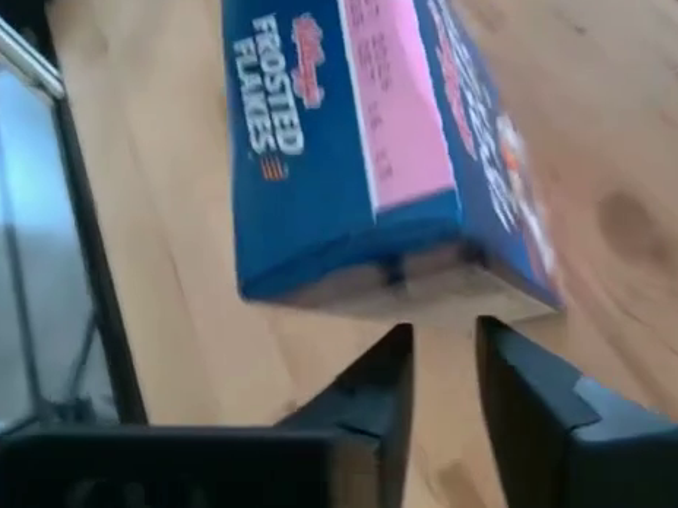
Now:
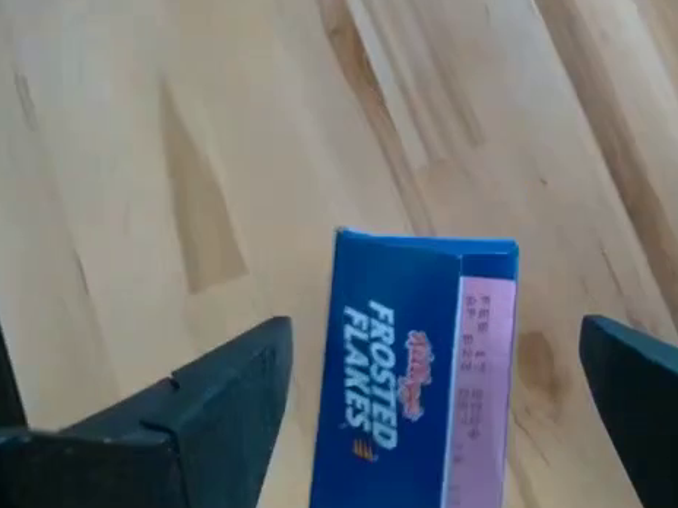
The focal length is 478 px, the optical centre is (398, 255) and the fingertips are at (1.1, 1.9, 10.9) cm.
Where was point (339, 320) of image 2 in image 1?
[232, 60]
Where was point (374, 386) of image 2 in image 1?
[270, 96]
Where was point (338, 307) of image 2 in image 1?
[229, 49]
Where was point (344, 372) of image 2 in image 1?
[242, 103]
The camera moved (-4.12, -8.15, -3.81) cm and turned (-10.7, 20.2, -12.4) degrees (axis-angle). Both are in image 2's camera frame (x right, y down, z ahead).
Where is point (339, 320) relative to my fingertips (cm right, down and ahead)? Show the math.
In image 1: (232, 60)
Lens distortion: small
Corrected for the turn = (232, 60) rotated by (10.7, -20.2, 12.4) degrees = (48, -179)
Disparity in y = -179 - 320 = -499 px
Pixels from centre = -179 - 255 = -434 px
Depth = (focal length * move down - pixels from centre * move ahead) / disparity = (478 * (-8.15) - (-434) * (-3.81)) / (-499) = (-3895.7 - 1653.54) / (-499) = -5549.24 / (-499) = 11.1 cm
Right of the camera = (x - centre x) * depth / focal length = (339 - 398) * 11.1 / 478 = -1.4 cm
Down from the camera = (y - centre y) * depth / focal length = (320 - 255) * 11.1 / 478 = 1.5 cm
From the fingertips = (right, down, depth) - fingertips = (-1.4, 1.5, 11.1) - (1.1, 1.9, 10.9) = (-2.5, -0.4, 0.2) cm
Between the fingers? maybe
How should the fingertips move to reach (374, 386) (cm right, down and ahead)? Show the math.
In image 1: (270, 96)
Lens distortion: small
Corrected for the turn = (270, 96) rotated by (10.7, -20.2, 12.4) degrees = (100, -104)
Disparity in y = -104 - 386 = -490 px
Pixels from centre = -104 - 255 = -359 px
Depth = (focal length * move down - pixels from centre * move ahead) / disparity = (478 * (-8.15) - (-359) * (-3.81)) / (-490) = (-3895.7 - 1367.79) / (-490) = -5263.49 / (-490) = 10.7 cm
Right of the camera = (x - centre x) * depth / focal length = (374 - 398) * 10.7 / 478 = -0.5 cm
Down from the camera = (y - centre y) * depth / focal length = (386 - 255) * 10.7 / 478 = 2.9 cm
From the fingertips = (right, down, depth) - fingertips = (-0.5, 2.9, 10.7) - (1.1, 1.9, 10.9) = (-1.6, 1.0, -0.2) cm
Between the fingers? maybe
